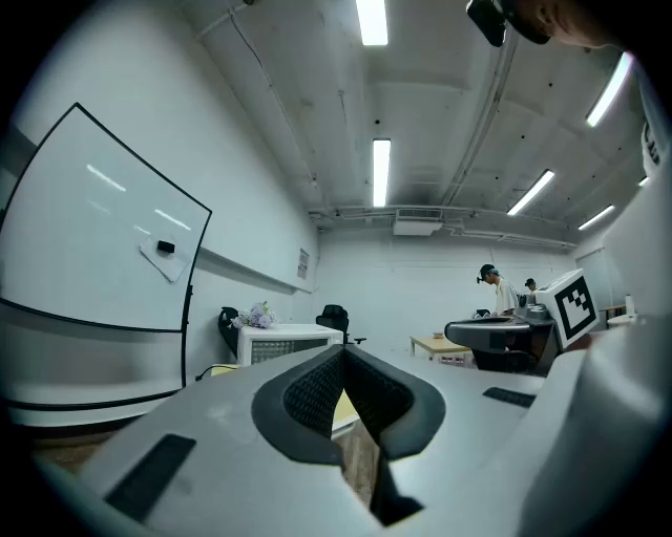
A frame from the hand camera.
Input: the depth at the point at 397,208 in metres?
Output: 2.83
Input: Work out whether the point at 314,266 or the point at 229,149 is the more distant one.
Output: point at 314,266
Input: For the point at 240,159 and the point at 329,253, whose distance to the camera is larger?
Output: point at 329,253
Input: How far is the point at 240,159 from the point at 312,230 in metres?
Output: 2.13
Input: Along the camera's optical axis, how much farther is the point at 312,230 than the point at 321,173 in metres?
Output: 0.98
